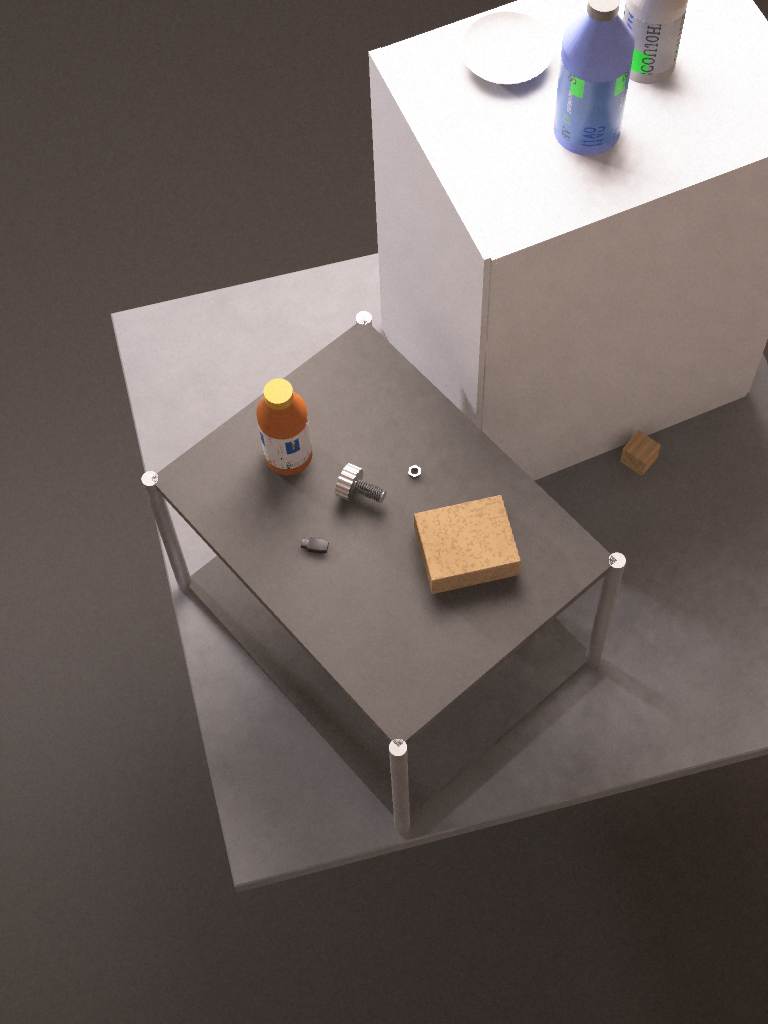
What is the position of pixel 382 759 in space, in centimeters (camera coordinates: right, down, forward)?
(-0.2, 29.5, 194.4)

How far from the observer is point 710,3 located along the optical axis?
1.762m

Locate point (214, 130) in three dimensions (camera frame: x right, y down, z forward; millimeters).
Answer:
(-370, -832, 3561)

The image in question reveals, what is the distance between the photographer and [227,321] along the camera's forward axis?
2240 millimetres

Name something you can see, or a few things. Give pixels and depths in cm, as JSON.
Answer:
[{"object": "box", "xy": [467, 544], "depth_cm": 171.7}, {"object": "bottle", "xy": [284, 428], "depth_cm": 171.0}]

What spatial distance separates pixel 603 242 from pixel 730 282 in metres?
0.257

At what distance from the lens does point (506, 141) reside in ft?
5.534

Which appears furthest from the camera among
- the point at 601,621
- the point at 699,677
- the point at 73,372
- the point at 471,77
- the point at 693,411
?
the point at 73,372

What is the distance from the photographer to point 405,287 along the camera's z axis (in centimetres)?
200.1

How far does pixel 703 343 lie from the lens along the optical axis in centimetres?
197.9

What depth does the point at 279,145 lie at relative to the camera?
3.538 meters

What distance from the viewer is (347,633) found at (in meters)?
1.714

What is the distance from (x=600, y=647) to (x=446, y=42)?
2.361ft

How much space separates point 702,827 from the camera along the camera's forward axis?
2855 millimetres

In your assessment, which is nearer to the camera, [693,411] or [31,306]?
[693,411]

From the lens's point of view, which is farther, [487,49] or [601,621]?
[601,621]

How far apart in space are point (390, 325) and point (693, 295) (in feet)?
1.517

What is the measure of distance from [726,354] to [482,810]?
639 millimetres
